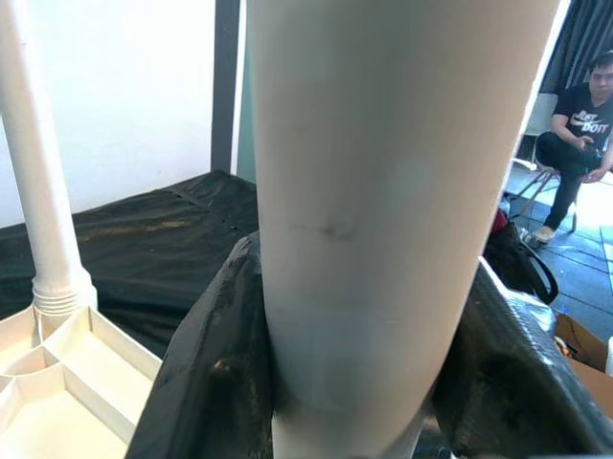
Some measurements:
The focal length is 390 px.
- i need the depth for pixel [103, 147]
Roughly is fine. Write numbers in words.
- Sixty-nine centimetres
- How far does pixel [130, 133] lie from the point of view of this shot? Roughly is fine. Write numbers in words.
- Seventy-three centimetres
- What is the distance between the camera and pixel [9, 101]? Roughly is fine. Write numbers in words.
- Thirty-four centimetres
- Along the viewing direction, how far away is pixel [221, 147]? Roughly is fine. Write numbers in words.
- Ninety-three centimetres
